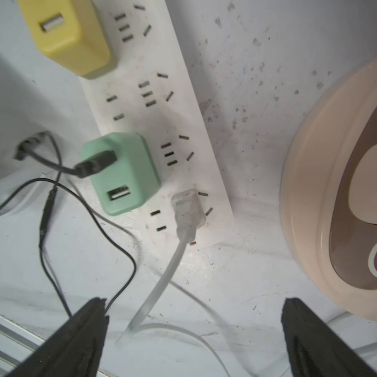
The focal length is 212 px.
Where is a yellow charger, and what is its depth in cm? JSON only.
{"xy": [69, 35], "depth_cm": 10.6}
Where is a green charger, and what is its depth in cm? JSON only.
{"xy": [124, 173], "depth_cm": 11.3}
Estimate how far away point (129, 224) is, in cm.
19.6
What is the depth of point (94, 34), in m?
0.120
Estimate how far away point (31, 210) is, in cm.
19.6
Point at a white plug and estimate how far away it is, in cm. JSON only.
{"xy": [187, 209], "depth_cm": 14.4}
